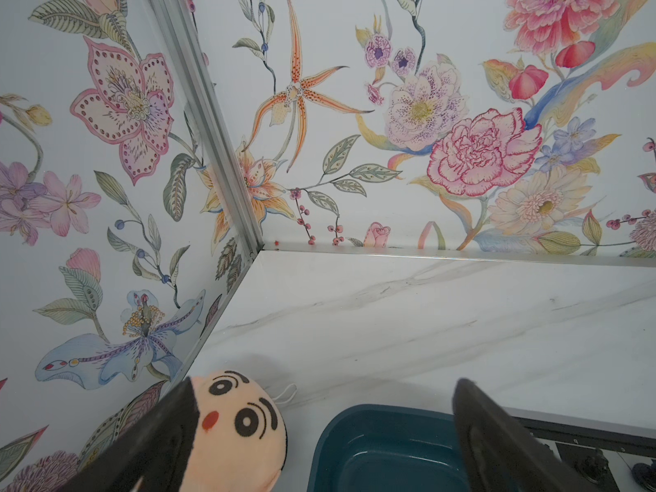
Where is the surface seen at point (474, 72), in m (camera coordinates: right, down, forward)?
(0.204, -0.225, 0.380)

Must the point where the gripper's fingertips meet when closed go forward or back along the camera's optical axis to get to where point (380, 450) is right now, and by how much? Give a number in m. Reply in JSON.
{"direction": "forward", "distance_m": 0.193}

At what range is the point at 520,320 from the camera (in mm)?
388

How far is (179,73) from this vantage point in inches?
16.70

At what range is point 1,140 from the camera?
24.4 centimetres

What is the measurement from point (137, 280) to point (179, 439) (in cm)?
37.0

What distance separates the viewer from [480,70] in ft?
1.238

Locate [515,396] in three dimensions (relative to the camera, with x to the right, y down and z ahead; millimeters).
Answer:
(211, 158, 317)

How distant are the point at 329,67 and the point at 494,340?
0.431 meters

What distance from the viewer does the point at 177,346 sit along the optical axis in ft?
1.498

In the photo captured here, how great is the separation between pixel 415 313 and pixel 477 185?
9.04 inches

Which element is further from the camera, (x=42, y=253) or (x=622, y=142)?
(x=622, y=142)

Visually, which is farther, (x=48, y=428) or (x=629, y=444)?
(x=48, y=428)

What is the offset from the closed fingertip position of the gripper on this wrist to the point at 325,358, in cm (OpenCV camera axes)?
(-0.2, 9.6, 28.9)

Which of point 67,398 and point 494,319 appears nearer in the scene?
point 67,398

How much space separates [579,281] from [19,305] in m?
0.698

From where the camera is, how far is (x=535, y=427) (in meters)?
0.278

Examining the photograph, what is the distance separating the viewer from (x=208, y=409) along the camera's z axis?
25.9 cm

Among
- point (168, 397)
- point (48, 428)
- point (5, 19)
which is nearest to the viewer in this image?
point (168, 397)

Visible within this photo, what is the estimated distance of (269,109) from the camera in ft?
1.523

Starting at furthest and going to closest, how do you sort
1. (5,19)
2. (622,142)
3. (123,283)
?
(622,142), (123,283), (5,19)

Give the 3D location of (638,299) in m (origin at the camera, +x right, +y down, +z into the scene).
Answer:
(0.428, 0.069, 0.387)

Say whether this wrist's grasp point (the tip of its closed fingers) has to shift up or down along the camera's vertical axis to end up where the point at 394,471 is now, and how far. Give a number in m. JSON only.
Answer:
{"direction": "down", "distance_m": 0.159}

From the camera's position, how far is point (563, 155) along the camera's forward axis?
0.415 meters

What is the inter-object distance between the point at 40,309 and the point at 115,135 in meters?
0.202

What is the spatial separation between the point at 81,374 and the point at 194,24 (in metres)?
0.470

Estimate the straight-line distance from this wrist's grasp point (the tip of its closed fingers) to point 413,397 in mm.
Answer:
283
